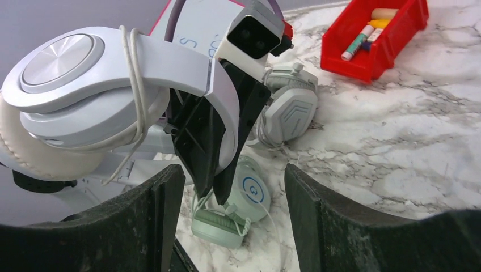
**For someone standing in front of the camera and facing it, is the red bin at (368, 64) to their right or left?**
Left.

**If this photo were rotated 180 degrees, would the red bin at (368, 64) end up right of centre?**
No.

